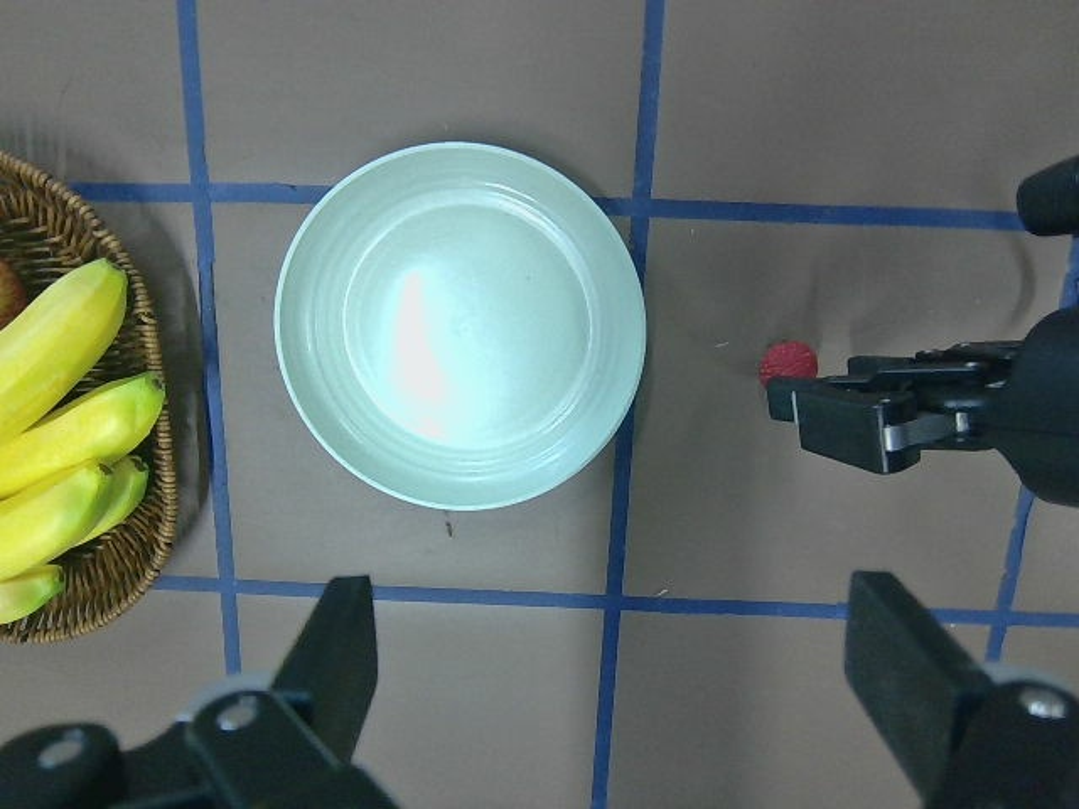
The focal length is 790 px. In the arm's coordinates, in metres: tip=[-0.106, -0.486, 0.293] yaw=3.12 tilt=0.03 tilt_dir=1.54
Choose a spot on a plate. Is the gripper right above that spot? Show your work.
Plate: at (459, 307)
Spot straight below the gripper: (585, 351)
Gap right in the image ≈ -0.070 m
Gap up in the image ≈ 0.026 m
Image right, in the arm's axes = (cos(yaw), sin(yaw)) = (cos(3.12), sin(3.12)) = (-1.000, 0.022)
Image up, in the arm's axes = (-sin(yaw), cos(yaw)) = (-0.022, -1.000)
Move = gap right × image right + gap up × image up = -0.070 × (-1.000, 0.022) + 0.026 × (-0.022, -1.000) = (0.069, -0.028) m
New position = tip + move = (-0.106, -0.486) + (0.069, -0.028) = (-0.037, -0.514) m
Distance to move = √(0.069² + (-0.028)²) = 0.074 m
Lined up (within 0.02 m)? 0.074 ≥ 0.02, so no
